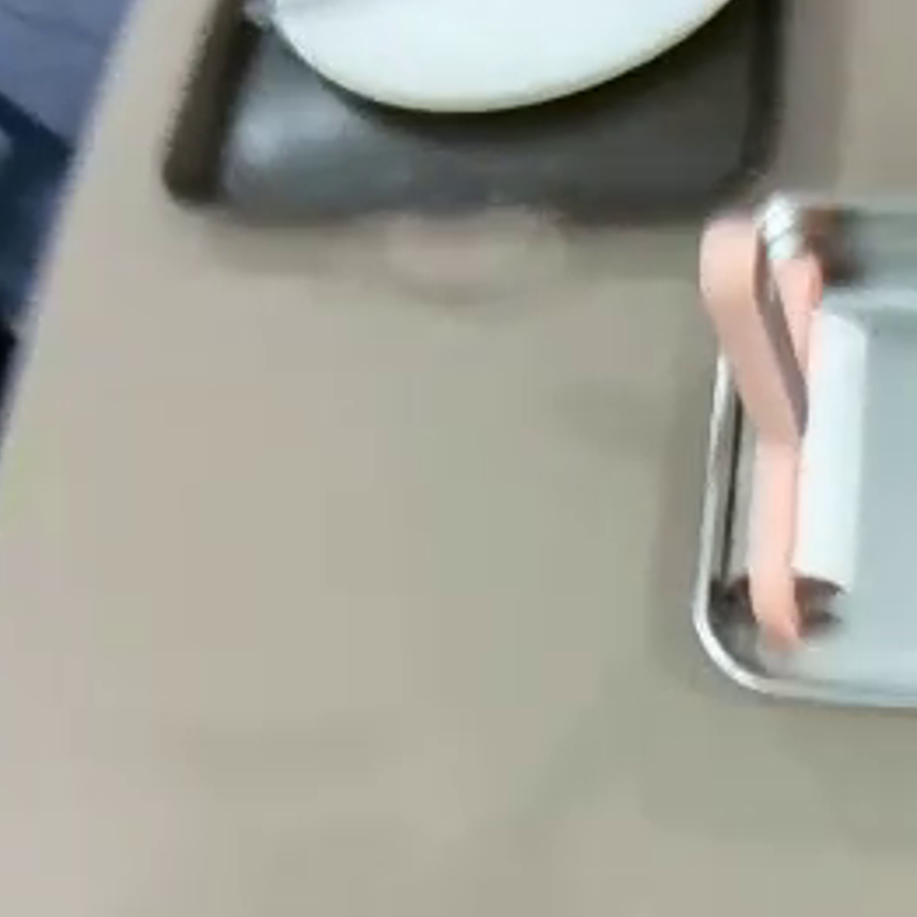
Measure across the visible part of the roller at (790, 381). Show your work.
Physical size ≈ 15.3 cm
Edge pixels: (775, 223), (815, 631)
Apparent size = √((815 - 775)² + (631 - 223)²) = 410 px
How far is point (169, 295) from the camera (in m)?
0.56
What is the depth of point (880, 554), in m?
0.47
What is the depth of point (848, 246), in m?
0.47
